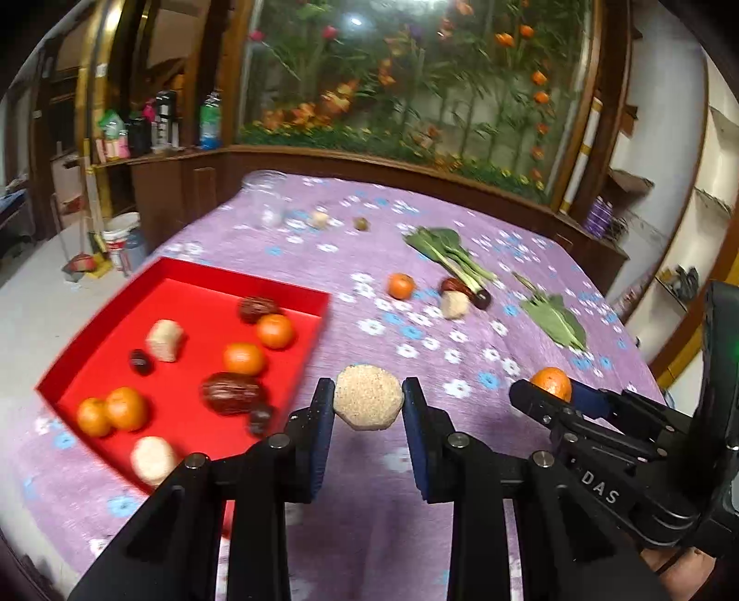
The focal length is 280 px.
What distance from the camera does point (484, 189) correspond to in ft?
4.035

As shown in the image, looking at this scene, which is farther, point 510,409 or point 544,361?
point 544,361

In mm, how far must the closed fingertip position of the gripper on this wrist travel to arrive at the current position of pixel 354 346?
148

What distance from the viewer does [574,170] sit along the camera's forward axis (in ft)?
3.649

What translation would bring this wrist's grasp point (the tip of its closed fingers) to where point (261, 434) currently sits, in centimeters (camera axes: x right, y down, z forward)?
(-7.5, 5.0, 4.4)

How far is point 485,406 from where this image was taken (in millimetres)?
244

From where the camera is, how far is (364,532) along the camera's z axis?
0.147m

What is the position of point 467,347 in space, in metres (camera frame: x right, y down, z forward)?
(0.111, 0.040, 0.305)

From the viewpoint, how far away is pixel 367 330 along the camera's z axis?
0.299 metres

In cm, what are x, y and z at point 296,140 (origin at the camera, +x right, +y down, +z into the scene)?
(-35.9, -84.6, 119.0)

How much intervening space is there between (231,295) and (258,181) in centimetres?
21.5

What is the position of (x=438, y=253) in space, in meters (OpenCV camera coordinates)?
(0.110, -0.093, 0.436)

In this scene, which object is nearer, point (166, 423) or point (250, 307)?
point (166, 423)

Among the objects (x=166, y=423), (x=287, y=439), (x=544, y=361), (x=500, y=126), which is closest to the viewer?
(x=287, y=439)

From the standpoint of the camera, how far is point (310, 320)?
0.963ft

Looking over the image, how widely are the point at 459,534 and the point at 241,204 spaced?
587 mm

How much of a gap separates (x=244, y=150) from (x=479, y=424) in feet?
4.903

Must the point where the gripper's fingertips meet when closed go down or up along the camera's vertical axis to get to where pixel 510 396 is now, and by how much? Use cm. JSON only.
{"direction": "down", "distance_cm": 2.0}

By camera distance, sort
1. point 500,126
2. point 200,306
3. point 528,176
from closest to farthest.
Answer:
point 200,306 < point 500,126 < point 528,176

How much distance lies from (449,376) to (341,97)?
52.62 inches

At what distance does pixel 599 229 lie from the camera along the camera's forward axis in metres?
1.140

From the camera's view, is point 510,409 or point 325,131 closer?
point 510,409

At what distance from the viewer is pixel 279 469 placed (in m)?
0.067

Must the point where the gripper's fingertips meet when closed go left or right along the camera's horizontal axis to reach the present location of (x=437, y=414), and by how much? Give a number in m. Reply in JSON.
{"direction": "right", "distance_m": 0.024}

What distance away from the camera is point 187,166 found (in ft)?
3.575

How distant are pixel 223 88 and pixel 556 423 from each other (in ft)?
5.503

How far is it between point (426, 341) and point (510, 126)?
1439 mm
